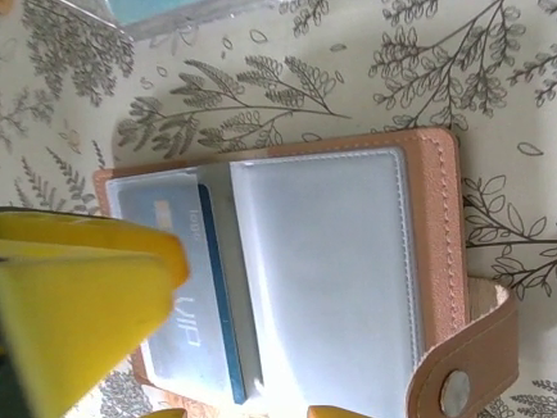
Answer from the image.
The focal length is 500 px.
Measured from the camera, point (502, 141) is 127 millimeters away.
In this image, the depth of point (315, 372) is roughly 162 millimeters.
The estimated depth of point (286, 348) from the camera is 167 millimeters.
